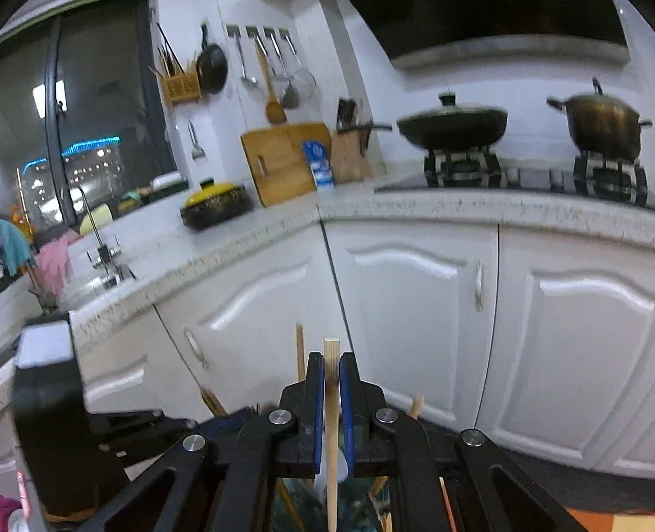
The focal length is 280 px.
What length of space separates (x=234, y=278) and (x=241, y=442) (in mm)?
543

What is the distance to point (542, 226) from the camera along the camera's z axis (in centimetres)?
35.0

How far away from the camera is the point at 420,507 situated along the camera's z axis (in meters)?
0.04

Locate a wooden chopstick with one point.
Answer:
(332, 445)

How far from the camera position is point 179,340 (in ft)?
1.61

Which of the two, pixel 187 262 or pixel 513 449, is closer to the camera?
pixel 187 262

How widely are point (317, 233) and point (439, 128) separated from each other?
1.387 ft

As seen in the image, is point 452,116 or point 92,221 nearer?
point 452,116

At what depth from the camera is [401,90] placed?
0.93m

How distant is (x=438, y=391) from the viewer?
0.70m

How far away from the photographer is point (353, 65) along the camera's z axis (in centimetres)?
95.9

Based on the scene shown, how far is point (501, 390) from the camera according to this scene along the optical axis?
21.16 inches

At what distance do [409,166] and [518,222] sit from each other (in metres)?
0.78

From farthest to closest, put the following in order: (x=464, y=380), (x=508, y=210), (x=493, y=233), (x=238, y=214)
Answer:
1. (x=238, y=214)
2. (x=464, y=380)
3. (x=493, y=233)
4. (x=508, y=210)

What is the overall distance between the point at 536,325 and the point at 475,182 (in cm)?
33.2

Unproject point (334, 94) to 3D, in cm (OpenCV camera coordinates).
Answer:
(3.1, -71.1, 99.7)

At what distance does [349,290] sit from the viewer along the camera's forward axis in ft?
2.56

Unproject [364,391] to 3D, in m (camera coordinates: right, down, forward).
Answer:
(0.013, 0.044, 0.091)
